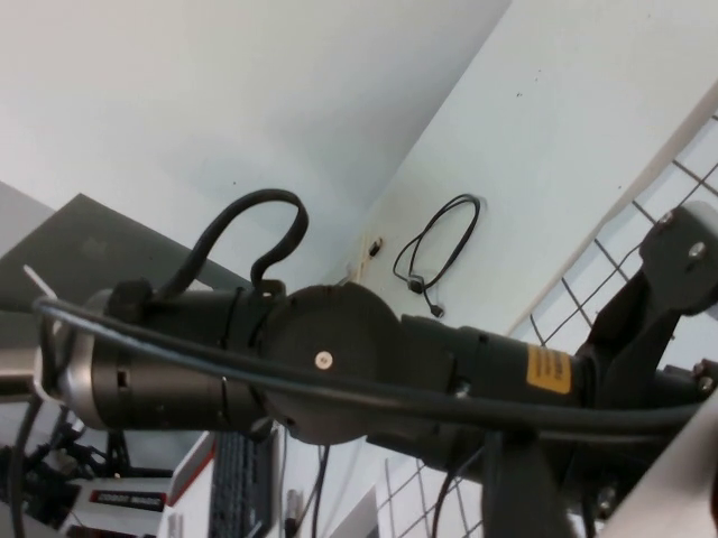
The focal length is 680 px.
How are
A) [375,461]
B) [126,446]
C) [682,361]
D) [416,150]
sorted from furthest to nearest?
[126,446]
[416,150]
[375,461]
[682,361]

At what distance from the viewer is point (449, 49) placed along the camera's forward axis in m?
1.203

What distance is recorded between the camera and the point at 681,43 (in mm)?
596

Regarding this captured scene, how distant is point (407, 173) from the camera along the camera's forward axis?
3.478 feet

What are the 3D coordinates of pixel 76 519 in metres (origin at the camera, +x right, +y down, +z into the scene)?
(-0.976, 0.822, 2.392)

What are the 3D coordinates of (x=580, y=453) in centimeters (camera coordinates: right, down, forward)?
(7.9, 6.0, 24.4)

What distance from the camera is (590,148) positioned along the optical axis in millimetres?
637

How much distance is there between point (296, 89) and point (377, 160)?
20.8cm

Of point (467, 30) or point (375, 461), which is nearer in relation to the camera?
point (375, 461)

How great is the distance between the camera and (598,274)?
1.753ft

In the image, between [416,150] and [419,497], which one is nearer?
[419,497]

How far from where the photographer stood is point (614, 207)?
1.838 ft

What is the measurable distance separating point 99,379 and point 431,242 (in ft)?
2.031

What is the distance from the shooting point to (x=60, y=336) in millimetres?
276

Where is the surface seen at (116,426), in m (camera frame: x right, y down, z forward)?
(-0.094, 0.056, 0.267)

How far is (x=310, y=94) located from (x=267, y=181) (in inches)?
8.18

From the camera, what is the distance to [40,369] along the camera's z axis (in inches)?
10.89

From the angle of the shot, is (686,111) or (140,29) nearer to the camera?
(686,111)

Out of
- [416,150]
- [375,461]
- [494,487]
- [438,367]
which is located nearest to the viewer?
[494,487]

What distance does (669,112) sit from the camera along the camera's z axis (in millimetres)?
561

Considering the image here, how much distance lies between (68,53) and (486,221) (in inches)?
34.59

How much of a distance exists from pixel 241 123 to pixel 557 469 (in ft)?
3.803

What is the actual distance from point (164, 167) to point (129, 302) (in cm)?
115.9
